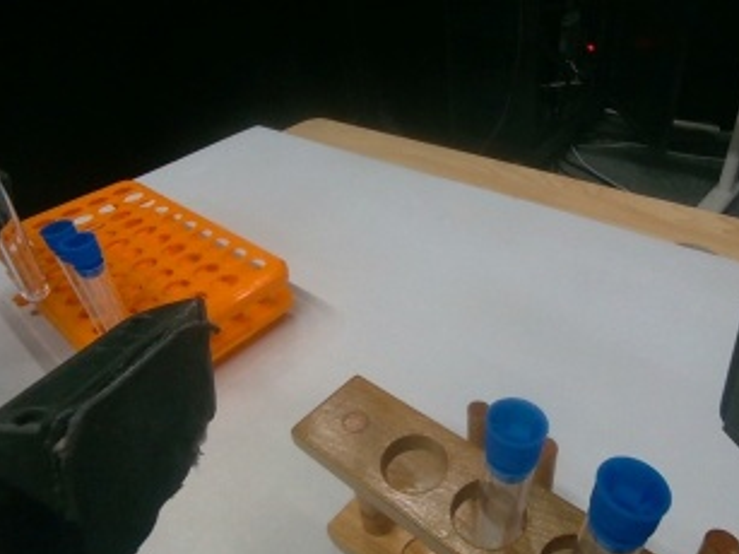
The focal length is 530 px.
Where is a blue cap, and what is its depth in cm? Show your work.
Location: (631, 499)
Edge pixels: (599, 543), (647, 466)
Apparent size = √((647 − 599)² + (543 − 466)²) = 91 px
True size ≈ 2.1 cm
Distance = focal length × true size / apparent size = 530 × 2.1 / 91 = 12.2 cm
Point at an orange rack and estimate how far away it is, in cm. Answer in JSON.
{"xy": [179, 258], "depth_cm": 36.4}
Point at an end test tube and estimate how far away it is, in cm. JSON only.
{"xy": [513, 417], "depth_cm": 13.9}
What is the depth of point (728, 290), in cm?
35.4
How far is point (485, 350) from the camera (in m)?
0.33
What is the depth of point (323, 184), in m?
0.54
